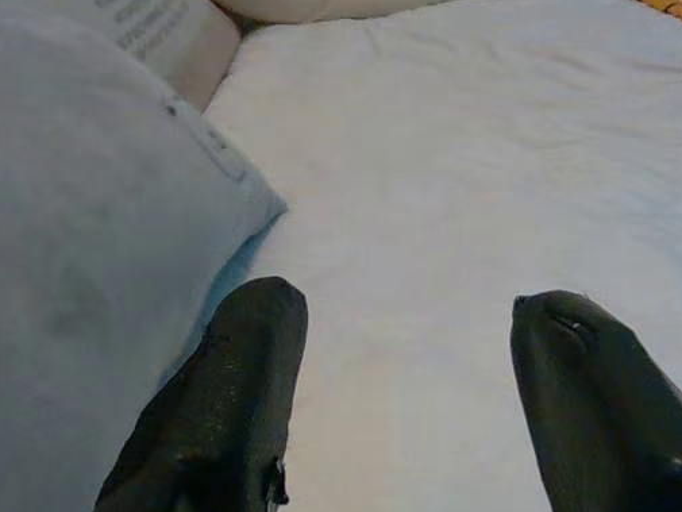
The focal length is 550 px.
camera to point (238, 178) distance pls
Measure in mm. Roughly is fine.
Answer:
433
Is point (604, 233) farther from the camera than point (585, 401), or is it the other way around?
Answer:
point (604, 233)
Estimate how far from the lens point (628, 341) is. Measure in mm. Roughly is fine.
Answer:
75
